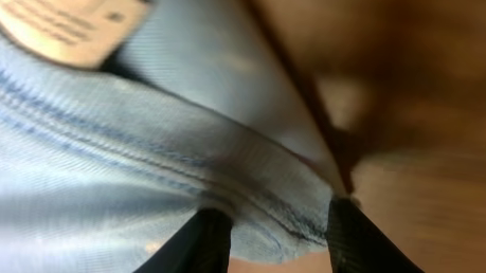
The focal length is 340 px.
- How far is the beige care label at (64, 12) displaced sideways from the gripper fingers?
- left 5 centimetres
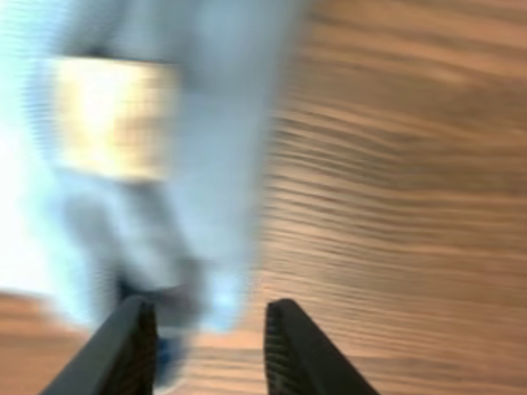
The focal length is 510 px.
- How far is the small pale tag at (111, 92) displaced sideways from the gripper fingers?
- left 3 centimetres
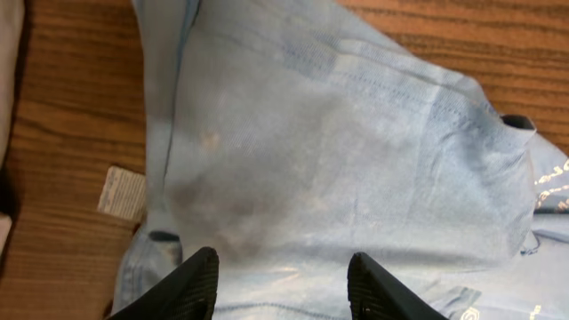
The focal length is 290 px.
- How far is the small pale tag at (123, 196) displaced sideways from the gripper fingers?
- left 8 centimetres
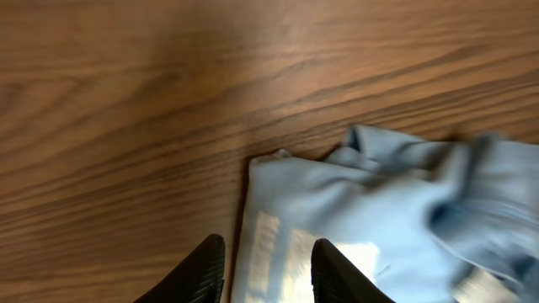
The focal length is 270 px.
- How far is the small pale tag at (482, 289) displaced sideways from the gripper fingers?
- right 13 centimetres
